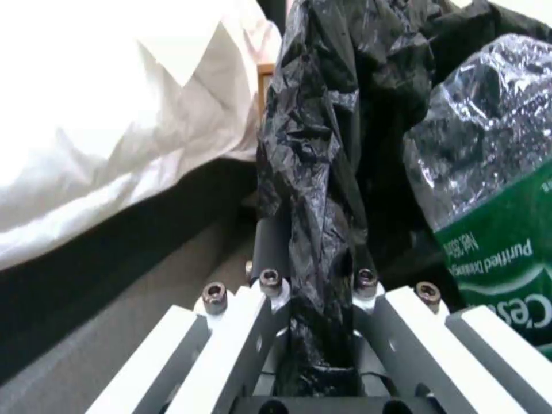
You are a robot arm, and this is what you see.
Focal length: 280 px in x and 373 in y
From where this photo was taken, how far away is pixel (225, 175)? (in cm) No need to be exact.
64
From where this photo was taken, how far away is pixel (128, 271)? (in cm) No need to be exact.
47
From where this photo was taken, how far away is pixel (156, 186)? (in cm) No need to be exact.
43
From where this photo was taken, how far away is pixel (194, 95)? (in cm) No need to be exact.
45
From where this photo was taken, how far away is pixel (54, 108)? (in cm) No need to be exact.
30
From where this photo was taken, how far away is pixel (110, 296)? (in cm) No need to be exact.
45
